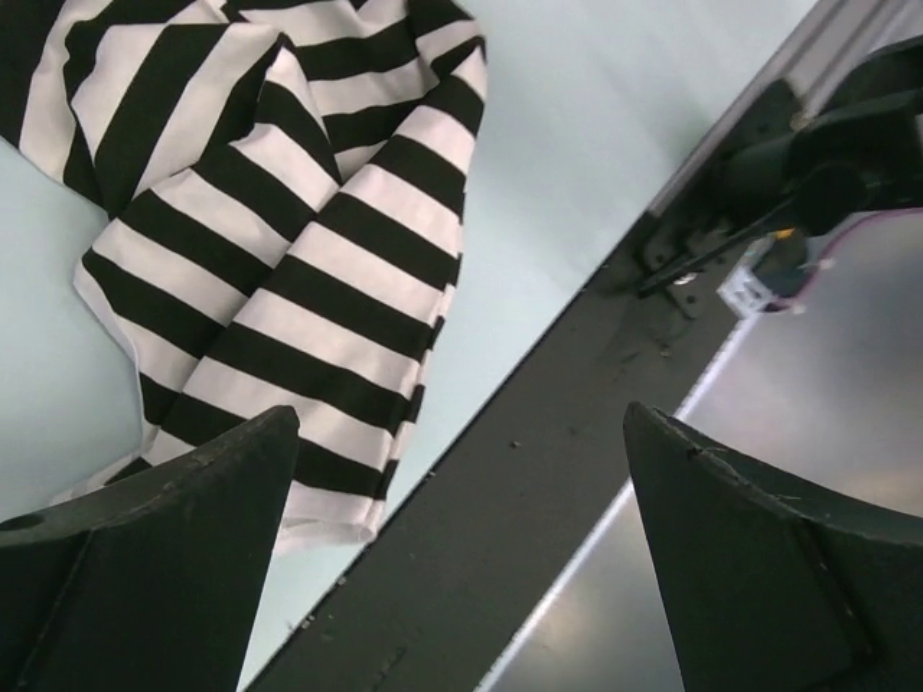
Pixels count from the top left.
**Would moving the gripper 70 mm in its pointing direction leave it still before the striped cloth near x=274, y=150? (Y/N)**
Y

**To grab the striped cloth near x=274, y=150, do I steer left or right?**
left

